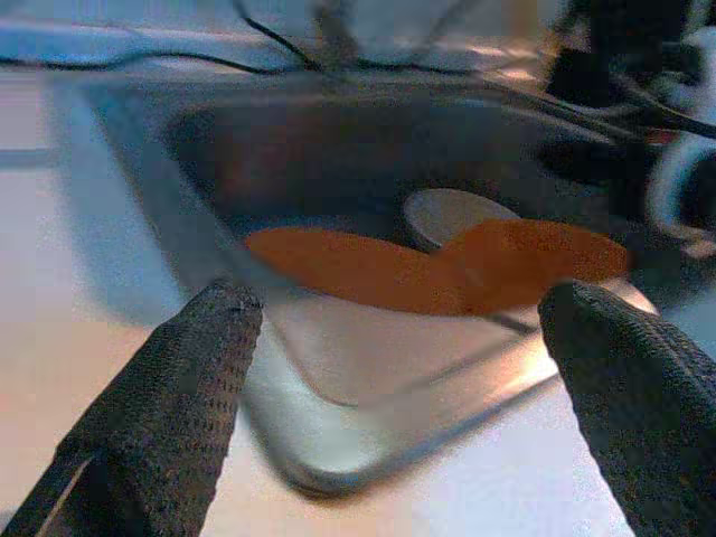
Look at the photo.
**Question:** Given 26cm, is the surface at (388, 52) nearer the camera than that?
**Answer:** no

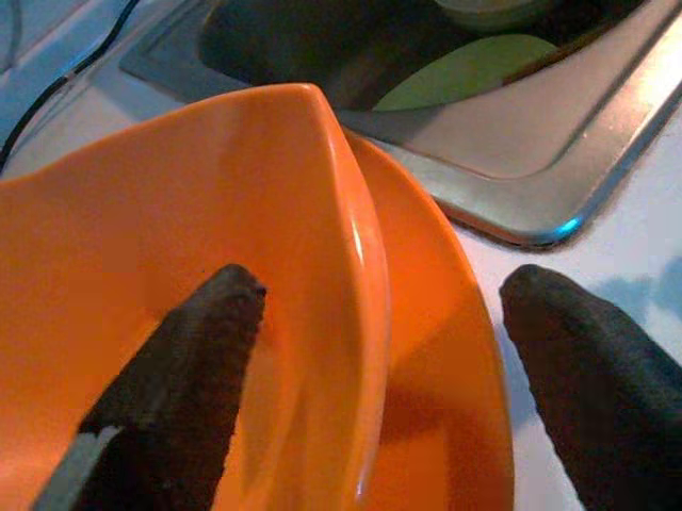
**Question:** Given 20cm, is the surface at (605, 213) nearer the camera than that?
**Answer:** yes

